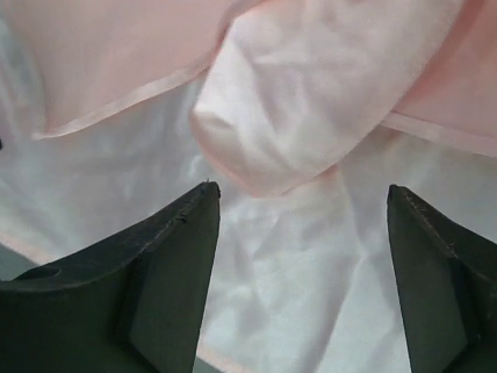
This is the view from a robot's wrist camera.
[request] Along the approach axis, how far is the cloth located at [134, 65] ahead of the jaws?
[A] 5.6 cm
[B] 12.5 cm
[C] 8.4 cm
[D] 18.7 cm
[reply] [B] 12.5 cm
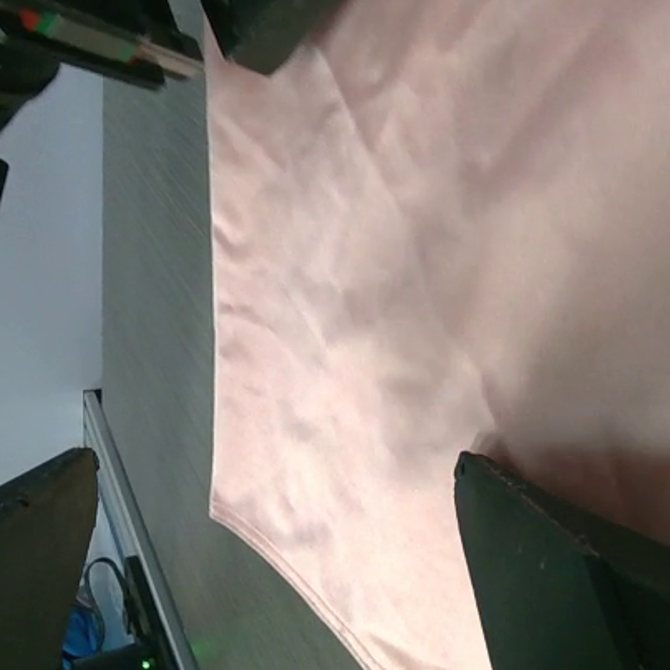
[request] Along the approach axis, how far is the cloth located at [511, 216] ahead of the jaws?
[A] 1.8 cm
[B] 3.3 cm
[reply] [B] 3.3 cm
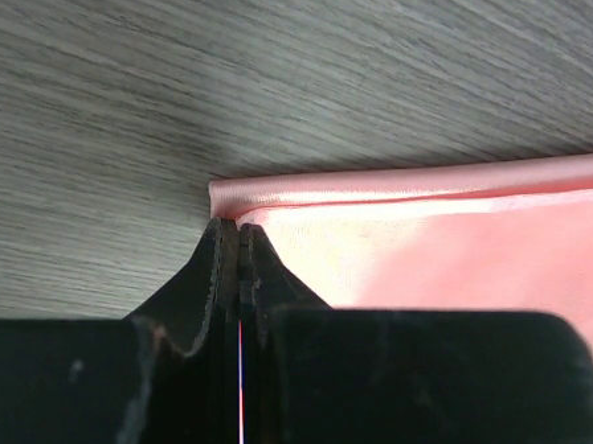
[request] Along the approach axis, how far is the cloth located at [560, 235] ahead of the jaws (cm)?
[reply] 2.2 cm
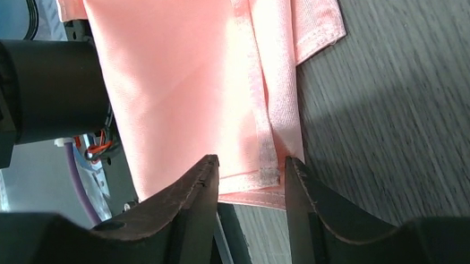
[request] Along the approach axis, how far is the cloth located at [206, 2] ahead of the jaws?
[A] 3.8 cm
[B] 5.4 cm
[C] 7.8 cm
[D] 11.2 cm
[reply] [B] 5.4 cm
